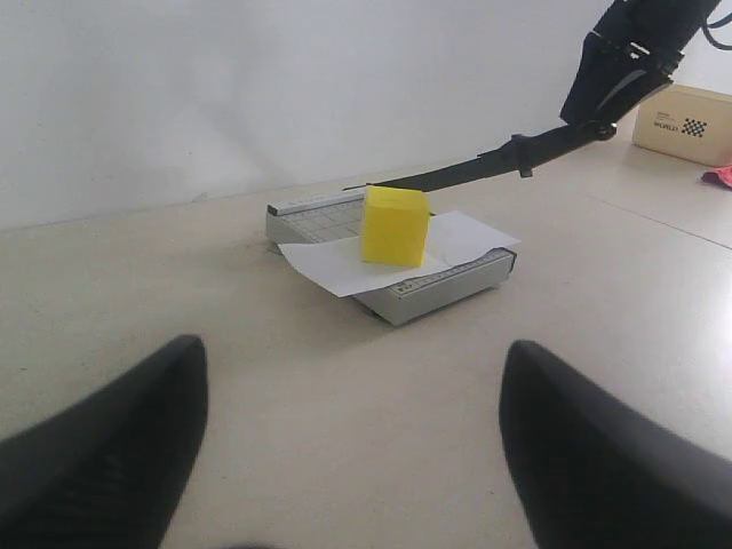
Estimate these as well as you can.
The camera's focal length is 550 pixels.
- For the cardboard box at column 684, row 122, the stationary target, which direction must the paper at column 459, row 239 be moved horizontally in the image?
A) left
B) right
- B)
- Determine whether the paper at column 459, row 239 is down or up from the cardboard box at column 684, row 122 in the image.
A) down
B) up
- A)
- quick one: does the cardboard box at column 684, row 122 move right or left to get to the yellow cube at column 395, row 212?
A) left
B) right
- A)
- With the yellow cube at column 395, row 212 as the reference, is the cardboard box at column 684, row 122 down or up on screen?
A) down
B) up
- B)
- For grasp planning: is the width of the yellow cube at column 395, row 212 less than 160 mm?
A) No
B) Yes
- B)
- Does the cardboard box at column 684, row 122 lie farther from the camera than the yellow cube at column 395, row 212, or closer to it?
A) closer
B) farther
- B)
